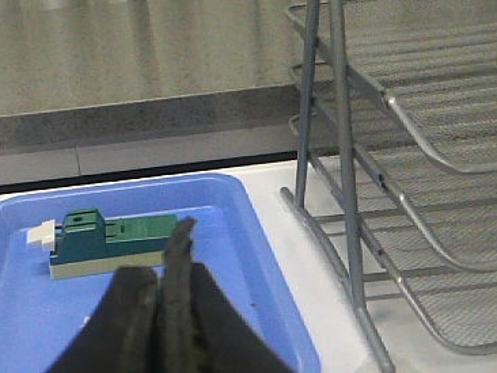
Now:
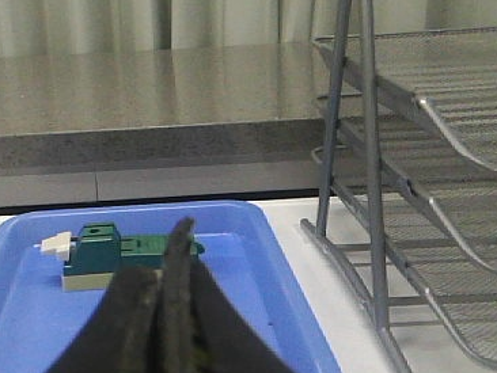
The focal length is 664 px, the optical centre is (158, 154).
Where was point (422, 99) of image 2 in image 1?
[391, 98]
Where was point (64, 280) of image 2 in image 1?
[52, 269]
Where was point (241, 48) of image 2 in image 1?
out of view
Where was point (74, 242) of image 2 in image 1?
[58, 230]
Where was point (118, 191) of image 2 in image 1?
[100, 165]
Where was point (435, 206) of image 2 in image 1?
[405, 205]
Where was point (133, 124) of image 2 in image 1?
[111, 98]
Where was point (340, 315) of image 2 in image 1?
[319, 291]
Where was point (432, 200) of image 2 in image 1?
[403, 196]
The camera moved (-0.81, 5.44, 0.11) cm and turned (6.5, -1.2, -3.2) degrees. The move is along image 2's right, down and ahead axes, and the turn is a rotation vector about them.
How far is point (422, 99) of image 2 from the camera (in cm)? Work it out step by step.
Match in image 1: (391, 98)
Lens distortion: small
Corrected for the turn = (391, 98) rotated by (-6.5, 1.2, 3.2) degrees = (407, 187)
Shift in y = 187 - 99 = 88 px
Pixels from centre = 187 - 154 = 33 px
Depth = (focal length × move down - pixels from centre × move ahead) / shift = (664 × 5.44 - 33 × 0.11) / 88 = (3612.16 - 3.63) / 88 = 3608.53 / 88 = 41.0 cm
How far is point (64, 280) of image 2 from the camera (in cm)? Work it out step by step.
Match in image 1: (52, 269)
Lens distortion: small
Corrected for the turn = (52, 269) rotated by (-6.5, 1.2, 3.2) degrees = (55, 342)
Shift in y = 342 - 280 = 62 px
Pixels from centre = 342 - 154 = 188 px
Depth = (focal length × move down - pixels from centre × move ahead) / shift = (664 × 5.44 - 188 × 0.11) / 62 = (3612.16 - 20.68) / 62 = 3591.48 / 62 = 57.9 cm
